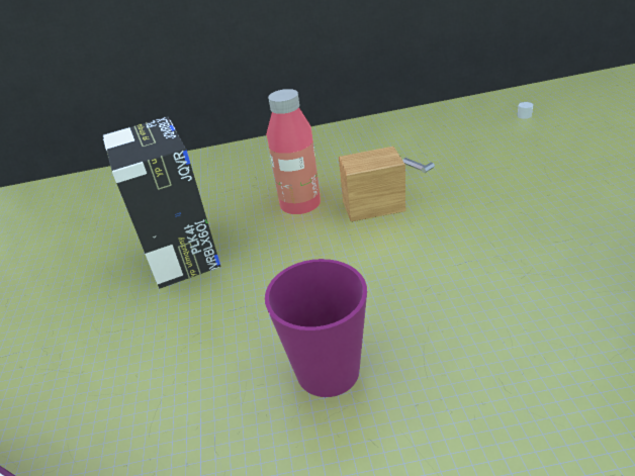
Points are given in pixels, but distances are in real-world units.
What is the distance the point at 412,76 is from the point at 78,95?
0.548 m

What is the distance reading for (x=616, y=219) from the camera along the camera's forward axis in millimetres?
522

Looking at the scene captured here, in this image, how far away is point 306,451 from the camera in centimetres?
36.1

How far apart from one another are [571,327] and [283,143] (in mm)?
310

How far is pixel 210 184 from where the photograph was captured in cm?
66.7

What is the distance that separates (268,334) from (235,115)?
53.4cm

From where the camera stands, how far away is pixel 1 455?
1.255 ft

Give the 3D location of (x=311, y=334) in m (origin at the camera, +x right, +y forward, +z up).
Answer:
(-0.004, 0.338, -0.062)

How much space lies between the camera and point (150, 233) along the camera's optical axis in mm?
478

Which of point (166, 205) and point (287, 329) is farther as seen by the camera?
point (166, 205)

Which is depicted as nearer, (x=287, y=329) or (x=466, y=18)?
(x=287, y=329)

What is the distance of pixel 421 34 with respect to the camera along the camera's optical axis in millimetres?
869

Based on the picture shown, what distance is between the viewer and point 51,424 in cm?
40.0

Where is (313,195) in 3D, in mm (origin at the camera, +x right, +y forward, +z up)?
(-4, 586, 47)

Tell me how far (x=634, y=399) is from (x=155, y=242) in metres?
0.399

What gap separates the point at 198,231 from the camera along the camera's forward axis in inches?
19.64
